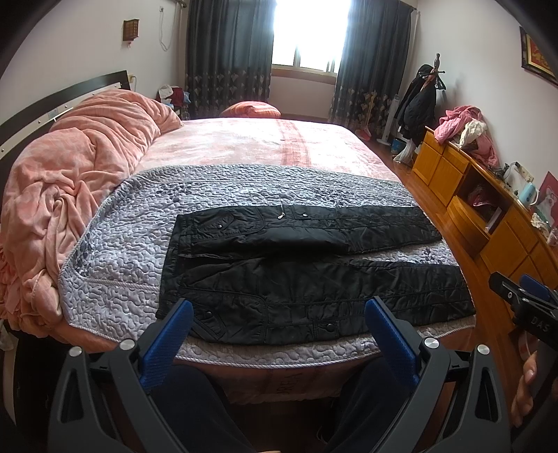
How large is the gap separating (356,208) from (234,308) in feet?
1.763

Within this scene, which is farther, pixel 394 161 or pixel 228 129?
pixel 394 161

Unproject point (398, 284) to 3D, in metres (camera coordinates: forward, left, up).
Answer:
(0.509, -0.326, -0.133)

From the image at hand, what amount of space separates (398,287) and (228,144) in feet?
3.426

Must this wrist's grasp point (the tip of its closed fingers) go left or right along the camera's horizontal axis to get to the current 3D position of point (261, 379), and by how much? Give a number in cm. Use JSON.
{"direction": "left", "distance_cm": 3.6}

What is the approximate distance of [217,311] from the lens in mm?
406

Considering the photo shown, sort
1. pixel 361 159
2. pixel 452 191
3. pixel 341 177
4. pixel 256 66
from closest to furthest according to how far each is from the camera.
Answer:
pixel 341 177 → pixel 361 159 → pixel 452 191 → pixel 256 66

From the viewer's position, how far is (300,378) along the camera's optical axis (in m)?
0.379

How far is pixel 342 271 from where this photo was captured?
0.521 metres

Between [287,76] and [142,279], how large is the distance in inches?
135.15

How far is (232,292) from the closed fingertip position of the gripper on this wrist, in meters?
0.331

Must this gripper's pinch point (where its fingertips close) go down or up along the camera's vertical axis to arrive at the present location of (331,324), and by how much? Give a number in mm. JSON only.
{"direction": "down", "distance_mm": 152}

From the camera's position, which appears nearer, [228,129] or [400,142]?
[228,129]

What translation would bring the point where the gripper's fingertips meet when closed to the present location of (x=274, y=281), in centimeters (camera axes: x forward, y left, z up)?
(34.2, 0.9, -6.7)

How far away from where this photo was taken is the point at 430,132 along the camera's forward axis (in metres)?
1.862

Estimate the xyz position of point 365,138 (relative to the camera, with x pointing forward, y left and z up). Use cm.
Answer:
(320.1, -149.3, 169.1)

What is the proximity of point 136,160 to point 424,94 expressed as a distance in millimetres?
3079

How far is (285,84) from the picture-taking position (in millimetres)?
2732

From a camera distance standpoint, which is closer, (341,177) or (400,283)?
(400,283)

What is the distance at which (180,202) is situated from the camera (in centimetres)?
65.9

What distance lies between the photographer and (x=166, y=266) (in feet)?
1.474

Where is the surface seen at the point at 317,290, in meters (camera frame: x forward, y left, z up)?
(0.470, -0.088, -0.124)

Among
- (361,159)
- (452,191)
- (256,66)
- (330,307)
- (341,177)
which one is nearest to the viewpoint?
(330,307)

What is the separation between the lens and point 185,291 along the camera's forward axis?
41.9cm

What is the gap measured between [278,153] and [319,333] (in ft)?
2.871

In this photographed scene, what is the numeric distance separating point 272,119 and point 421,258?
1.503 metres

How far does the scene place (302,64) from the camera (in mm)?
2597
